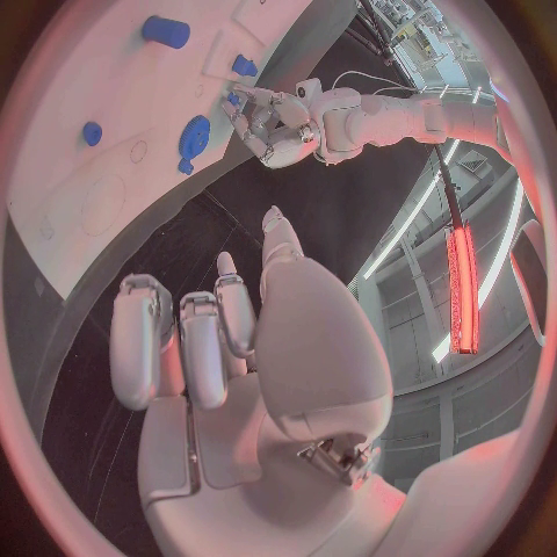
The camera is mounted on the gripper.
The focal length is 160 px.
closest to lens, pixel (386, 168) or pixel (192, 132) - pixel (192, 132)
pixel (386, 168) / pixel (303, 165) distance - 21.4 inches
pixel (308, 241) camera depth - 39.8 inches
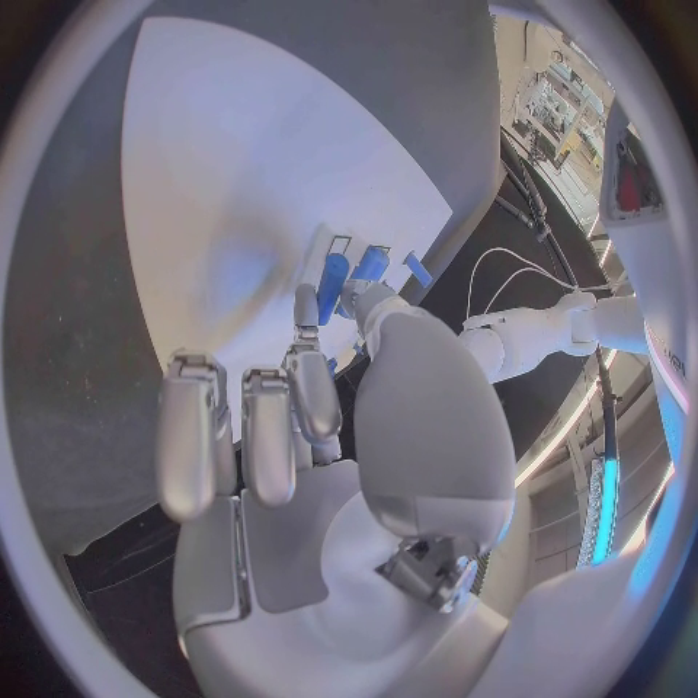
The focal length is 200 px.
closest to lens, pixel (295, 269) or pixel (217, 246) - pixel (217, 246)
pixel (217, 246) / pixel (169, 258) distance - 1.0 inches
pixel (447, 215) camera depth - 10.8 inches
